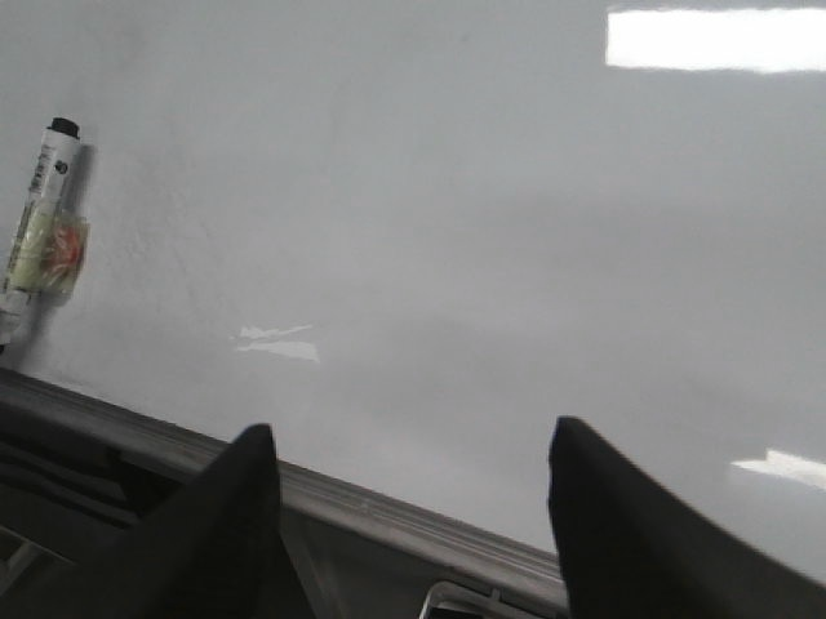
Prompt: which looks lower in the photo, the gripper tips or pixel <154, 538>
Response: Pixel <154, 538>

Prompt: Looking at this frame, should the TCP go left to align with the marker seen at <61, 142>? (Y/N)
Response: Y

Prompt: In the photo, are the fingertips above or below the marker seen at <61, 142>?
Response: Below

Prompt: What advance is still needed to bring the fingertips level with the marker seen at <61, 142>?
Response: 24.9 cm

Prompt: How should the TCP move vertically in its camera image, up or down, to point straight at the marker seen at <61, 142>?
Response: Up

